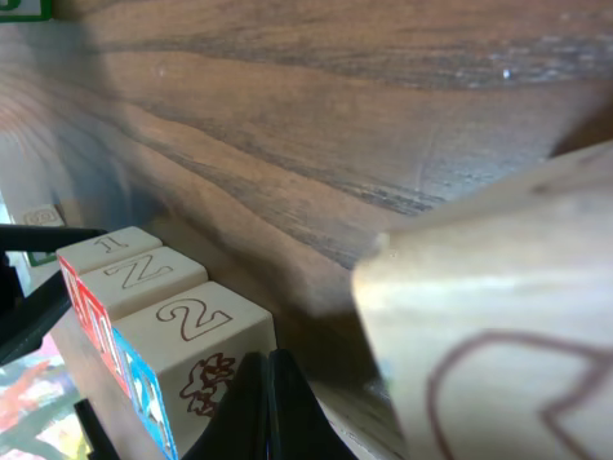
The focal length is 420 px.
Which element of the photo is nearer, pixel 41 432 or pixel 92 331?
pixel 92 331

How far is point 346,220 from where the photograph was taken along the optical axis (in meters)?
0.070

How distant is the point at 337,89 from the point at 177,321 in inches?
2.63

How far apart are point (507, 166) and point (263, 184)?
0.152 ft

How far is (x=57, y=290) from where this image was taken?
0.510 feet

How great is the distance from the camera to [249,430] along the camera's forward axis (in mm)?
63

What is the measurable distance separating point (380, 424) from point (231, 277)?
49mm

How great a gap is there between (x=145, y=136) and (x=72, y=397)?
1374 mm

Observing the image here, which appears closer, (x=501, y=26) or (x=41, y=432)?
(x=501, y=26)

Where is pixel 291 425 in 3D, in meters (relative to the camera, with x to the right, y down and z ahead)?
(-0.002, 0.030, 0.064)

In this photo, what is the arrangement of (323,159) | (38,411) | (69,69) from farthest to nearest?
(38,411)
(69,69)
(323,159)

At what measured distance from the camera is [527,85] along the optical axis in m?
0.045

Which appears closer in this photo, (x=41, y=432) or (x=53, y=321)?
(x=53, y=321)

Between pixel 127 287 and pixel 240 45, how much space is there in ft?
0.235

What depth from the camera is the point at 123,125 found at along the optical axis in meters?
0.134

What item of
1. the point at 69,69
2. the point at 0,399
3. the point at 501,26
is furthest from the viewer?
the point at 0,399

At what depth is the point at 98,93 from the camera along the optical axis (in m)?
0.144

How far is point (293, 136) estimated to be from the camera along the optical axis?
73 millimetres

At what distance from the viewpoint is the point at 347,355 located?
8.2 centimetres

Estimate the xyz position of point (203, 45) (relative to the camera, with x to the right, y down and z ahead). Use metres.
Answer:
(-0.022, -0.039, 0.086)

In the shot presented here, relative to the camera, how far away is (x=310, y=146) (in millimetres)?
71

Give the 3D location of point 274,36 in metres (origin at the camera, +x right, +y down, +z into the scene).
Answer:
(-0.005, -0.032, 0.069)

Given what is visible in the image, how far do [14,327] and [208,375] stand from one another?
10.8 cm
